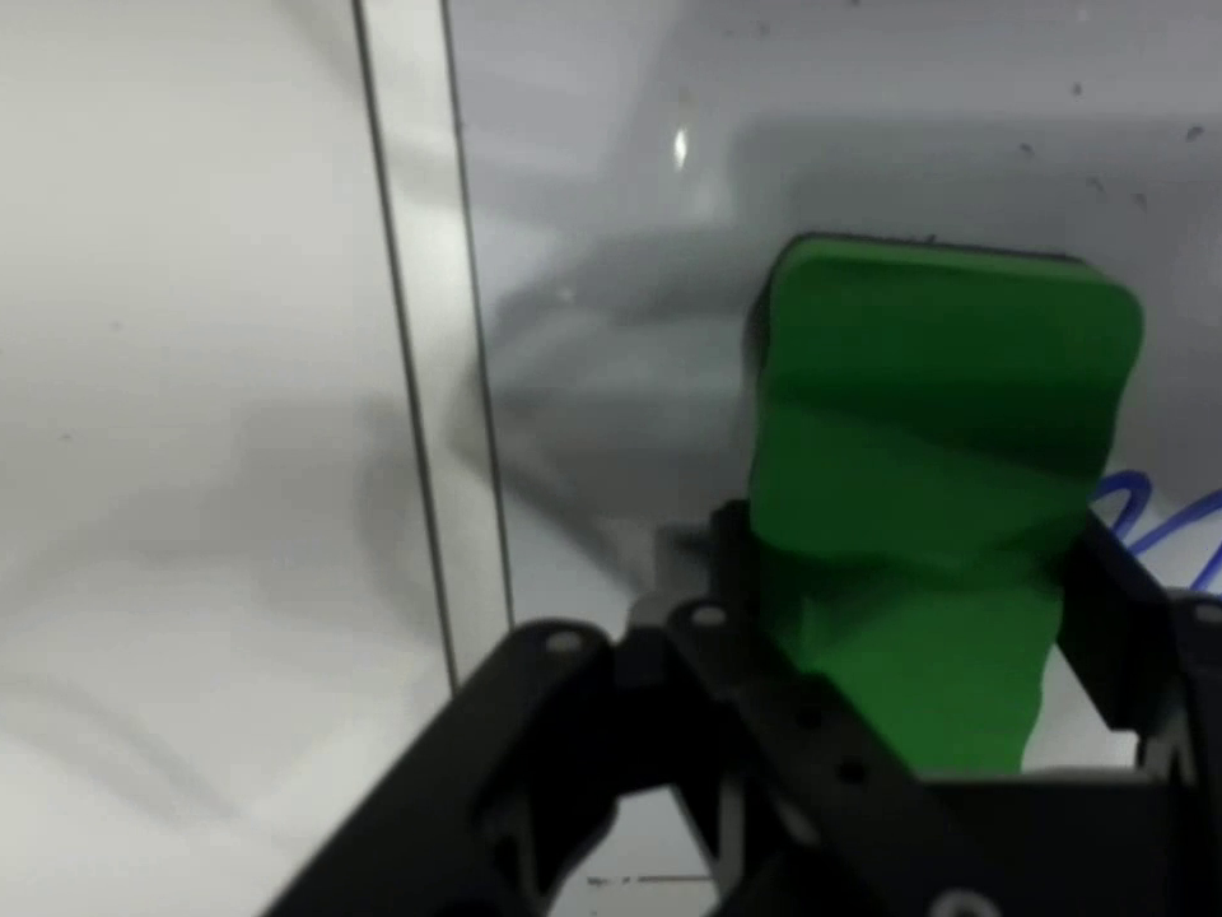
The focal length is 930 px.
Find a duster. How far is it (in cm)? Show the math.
Pixel: (950, 422)
Opposite edges: (748, 492), (1082, 524)
Span in pixels = sqrt((1082 - 748)**2 + (524 - 492)**2) = 336 px
True span ~ 5.3 cm
Depth = focal length * true span / span in pixels = 930 * 5.3 / 336 = 14.7 cm
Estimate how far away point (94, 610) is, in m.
0.178
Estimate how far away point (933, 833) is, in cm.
7.7
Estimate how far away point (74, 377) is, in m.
0.160
